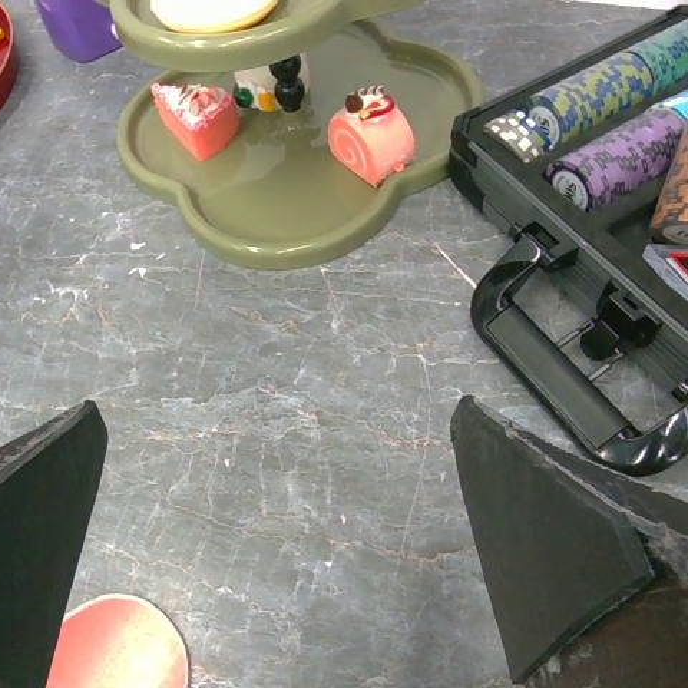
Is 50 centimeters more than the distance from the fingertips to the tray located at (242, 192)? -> yes
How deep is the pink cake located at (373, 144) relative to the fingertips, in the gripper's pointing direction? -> 279 millimeters.
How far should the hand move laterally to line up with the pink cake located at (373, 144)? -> Estimate: 61 millimeters to the right.
